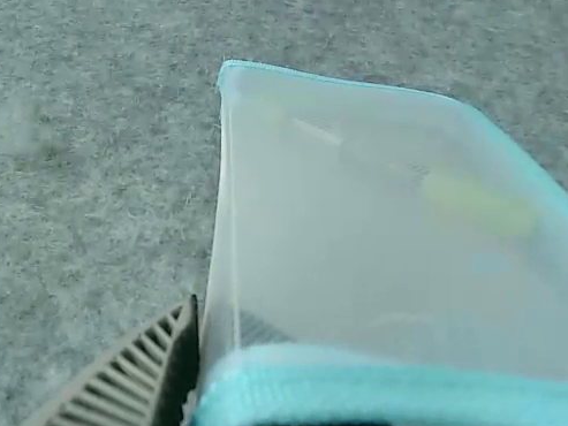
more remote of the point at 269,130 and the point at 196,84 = point at 196,84
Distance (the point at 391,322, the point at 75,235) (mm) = 133
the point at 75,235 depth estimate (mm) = 213
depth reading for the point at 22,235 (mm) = 212
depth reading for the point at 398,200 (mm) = 185
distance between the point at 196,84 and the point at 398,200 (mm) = 123
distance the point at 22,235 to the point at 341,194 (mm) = 133
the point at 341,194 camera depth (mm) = 185
